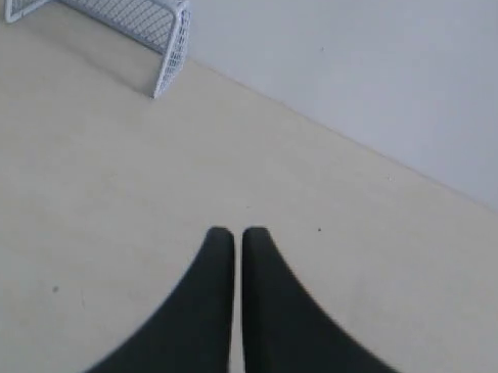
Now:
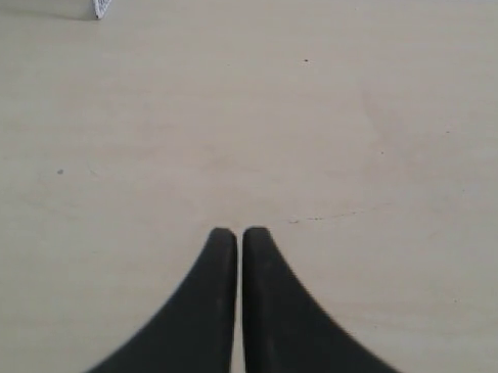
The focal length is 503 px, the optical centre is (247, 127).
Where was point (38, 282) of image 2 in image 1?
out of view
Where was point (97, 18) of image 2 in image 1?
[153, 98]
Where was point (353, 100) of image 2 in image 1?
[344, 300]
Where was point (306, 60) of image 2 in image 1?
[320, 228]
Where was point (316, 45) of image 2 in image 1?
[337, 211]
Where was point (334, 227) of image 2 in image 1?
out of view
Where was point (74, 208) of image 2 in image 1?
[52, 339]
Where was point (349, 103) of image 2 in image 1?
[339, 302]
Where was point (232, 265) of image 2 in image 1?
on the gripper
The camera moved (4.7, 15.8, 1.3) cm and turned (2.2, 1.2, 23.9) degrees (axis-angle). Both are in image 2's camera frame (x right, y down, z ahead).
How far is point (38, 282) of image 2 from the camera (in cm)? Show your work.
In image 1: out of view, so can't triangulate
Estimated depth ≈ 30.3 cm
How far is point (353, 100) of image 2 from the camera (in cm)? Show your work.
In image 1: (344, 300)
Lens distortion: small
Without the rotation = (344, 300) rotated by (-2.2, -1.2, -23.9) degrees = (401, 268)
Shift in y = 268 − 100 = 168 px
Pixels from centre = 268 − 127 = 141 px
Depth = (focal length × move down − pixels from centre × move ahead) ÷ shift = (503 × 15.8 − 141 × 1.3) ÷ 168 = (7947.4 − 183.3) ÷ 168 = 7764.1 ÷ 168 = 46.2 cm
